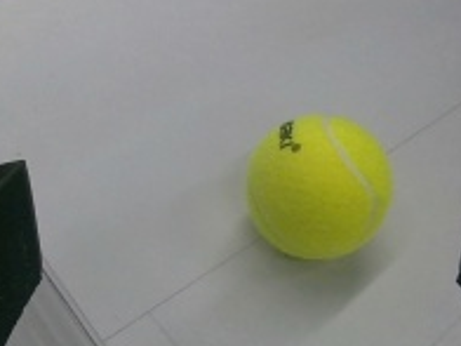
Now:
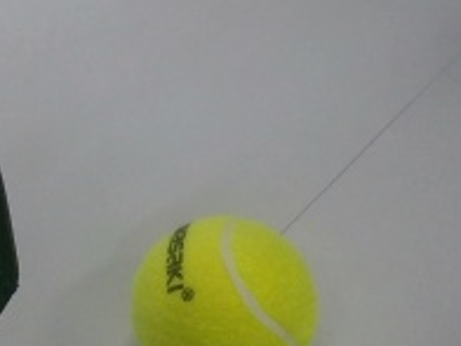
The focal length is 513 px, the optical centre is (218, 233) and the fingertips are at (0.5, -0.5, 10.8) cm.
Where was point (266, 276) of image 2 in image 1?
[355, 142]
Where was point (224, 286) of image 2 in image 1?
[323, 141]
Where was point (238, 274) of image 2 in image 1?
[335, 136]
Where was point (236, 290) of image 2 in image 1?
[332, 144]
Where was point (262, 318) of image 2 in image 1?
[350, 167]
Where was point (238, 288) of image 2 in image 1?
[334, 143]
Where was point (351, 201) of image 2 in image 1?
[422, 154]
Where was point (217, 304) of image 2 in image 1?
[317, 153]
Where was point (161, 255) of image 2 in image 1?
[275, 132]
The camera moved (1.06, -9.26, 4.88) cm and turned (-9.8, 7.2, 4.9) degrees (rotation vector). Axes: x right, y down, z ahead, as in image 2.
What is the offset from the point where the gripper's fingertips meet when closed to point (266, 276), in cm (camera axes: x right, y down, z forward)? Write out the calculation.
Match in image 1: (355, 142)
Lens distortion: small
Without the rotation = (355, 142) rotated by (9.8, -7.2, -4.9) degrees = (280, 42)
Disparity in y = 42 - 276 = -234 px
Pixels from centre = 42 - 233 = -191 px
Depth = (focal length * move down - pixels from centre * move ahead) / disparity = (513 * (-9.26) - (-191) * 4.88) / (-234) = (-4750.38 - (-932.08)) / (-234) = -3818.3 / (-234) = 16.3 cm
Right of the camera = (x - centre x) * depth / focal length = (266 - 218) * 16.3 / 513 = 1.5 cm
Down from the camera = (y - centre y) * depth / focal length = (276 - 233) * 16.3 / 513 = 1.4 cm
Offset = (right, down, depth) - fingertips = (1.5, 1.4, 16.3) - (0.5, -0.5, 10.8) = (1.0, 1.9, 5.5) cm
Between the fingers? no
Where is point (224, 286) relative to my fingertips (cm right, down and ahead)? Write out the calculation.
Match in image 1: (323, 141)
Lens distortion: small
Without the rotation = (323, 141) rotated by (9.8, -7.2, -4.9) degrees = (248, 43)
Disparity in y = 43 - 286 = -243 px
Pixels from centre = 43 - 233 = -190 px
Depth = (focal length * move down - pixels from centre * move ahead) / disparity = (513 * (-9.26) - (-190) * 4.88) / (-243) = (-4750.38 - (-927.2)) / (-243) = -3823.18 / (-243) = 15.7 cm
Right of the camera = (x - centre x) * depth / focal length = (224 - 218) * 15.7 / 513 = 0.2 cm
Down from the camera = (y - centre y) * depth / focal length = (286 - 233) * 15.7 / 513 = 1.6 cm
Offset = (right, down, depth) - fingertips = (0.2, 1.6, 15.7) - (0.5, -0.5, 10.8) = (-0.3, 2.1, 4.9) cm
Between the fingers? no
